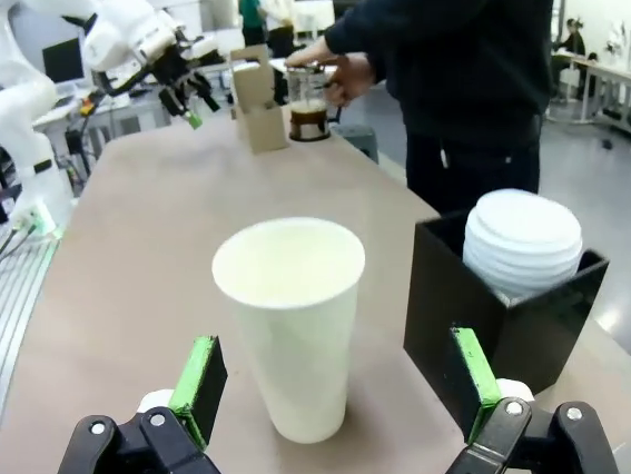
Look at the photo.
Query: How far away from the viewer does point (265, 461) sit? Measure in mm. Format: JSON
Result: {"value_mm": 279}
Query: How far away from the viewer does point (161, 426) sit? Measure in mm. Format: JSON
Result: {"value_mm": 87}
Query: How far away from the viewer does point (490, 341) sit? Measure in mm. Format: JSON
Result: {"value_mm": 234}
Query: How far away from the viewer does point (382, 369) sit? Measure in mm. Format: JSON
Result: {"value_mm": 353}
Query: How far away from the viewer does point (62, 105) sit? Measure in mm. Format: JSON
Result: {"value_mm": 2366}
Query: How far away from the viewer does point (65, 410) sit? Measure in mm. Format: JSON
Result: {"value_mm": 317}
